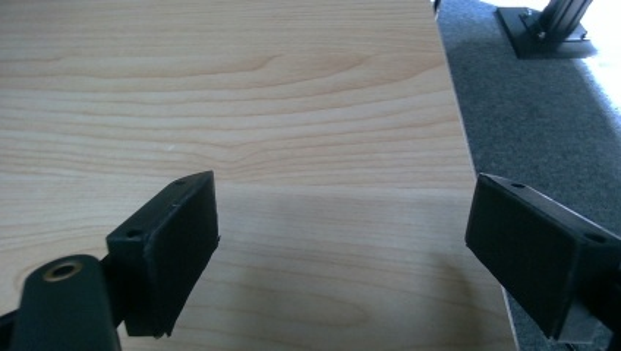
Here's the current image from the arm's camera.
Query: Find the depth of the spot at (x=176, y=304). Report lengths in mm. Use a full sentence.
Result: The spot at (x=176, y=304) sits 73 mm from the camera.
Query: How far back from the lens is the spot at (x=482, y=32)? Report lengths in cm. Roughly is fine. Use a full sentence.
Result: The camera sees the spot at (x=482, y=32) at a depth of 116 cm.
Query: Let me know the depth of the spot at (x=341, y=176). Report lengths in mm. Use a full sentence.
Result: Measured from the camera, the spot at (x=341, y=176) is 131 mm away.
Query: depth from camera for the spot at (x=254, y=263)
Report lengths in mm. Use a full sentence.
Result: The depth of the spot at (x=254, y=263) is 113 mm.
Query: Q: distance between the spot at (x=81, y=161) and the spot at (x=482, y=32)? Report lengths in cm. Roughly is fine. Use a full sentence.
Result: As the crow flies, the spot at (x=81, y=161) to the spot at (x=482, y=32) is 136 cm.
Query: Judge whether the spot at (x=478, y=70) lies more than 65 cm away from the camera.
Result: yes
